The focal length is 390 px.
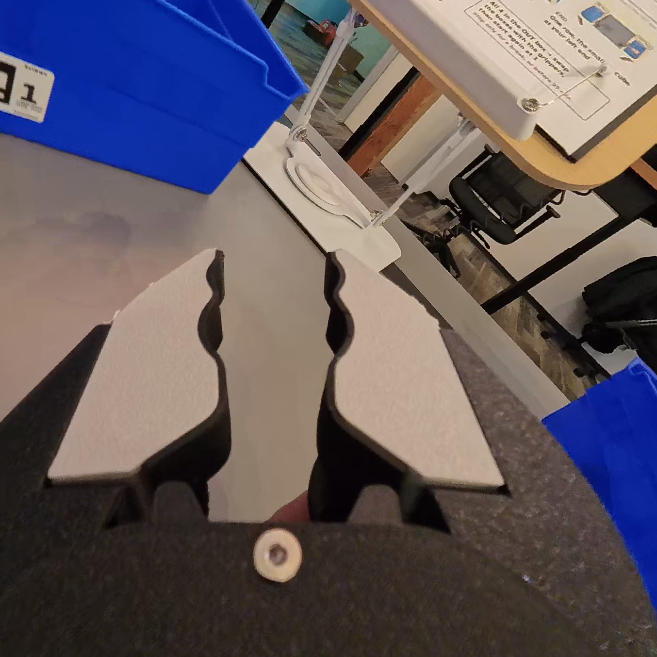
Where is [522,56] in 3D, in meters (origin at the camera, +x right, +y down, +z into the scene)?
(0.146, -0.212, 0.302)

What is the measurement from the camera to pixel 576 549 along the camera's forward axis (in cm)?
6.3

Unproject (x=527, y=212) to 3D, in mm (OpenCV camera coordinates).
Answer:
(1282, -793, 2720)

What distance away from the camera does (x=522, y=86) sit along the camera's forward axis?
0.276 meters

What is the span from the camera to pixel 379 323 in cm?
9.7

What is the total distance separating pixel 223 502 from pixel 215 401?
106mm

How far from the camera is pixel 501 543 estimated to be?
0.062 metres

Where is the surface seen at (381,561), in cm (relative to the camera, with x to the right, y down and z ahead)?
(0.6, 2.8, 5.4)

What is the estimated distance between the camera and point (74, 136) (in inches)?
7.49

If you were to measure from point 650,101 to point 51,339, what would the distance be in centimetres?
43.2

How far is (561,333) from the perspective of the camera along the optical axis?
4294 mm

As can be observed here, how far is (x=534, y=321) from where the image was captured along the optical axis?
13.322 ft

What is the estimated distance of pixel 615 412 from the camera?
358mm

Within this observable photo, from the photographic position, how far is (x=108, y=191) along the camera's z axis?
207mm

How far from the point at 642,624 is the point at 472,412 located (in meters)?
0.032

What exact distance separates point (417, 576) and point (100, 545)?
40 mm
